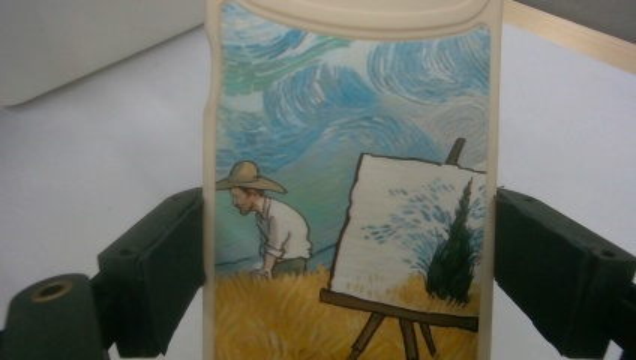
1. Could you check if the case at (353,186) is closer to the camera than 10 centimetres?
yep
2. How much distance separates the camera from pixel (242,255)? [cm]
7.5 centimetres
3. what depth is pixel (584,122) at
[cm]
23.7 centimetres
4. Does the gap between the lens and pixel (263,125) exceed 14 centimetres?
nope
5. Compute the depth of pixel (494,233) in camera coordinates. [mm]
83 millimetres
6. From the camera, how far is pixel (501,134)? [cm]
23.1 centimetres
